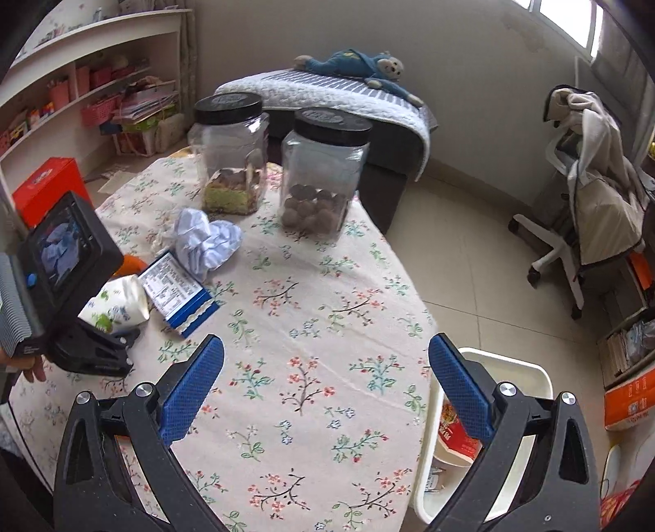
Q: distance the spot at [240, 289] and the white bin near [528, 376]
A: 16 inches
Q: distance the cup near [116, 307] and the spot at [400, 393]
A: 12 inches
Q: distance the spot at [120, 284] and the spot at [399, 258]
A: 26 inches
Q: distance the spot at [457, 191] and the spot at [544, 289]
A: 24 inches
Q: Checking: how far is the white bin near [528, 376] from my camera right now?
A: 10 inches
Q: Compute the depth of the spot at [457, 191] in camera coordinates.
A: 42 inches
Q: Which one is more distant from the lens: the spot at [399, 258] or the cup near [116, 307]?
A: the spot at [399, 258]
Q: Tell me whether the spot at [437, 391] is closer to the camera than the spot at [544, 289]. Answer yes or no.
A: yes
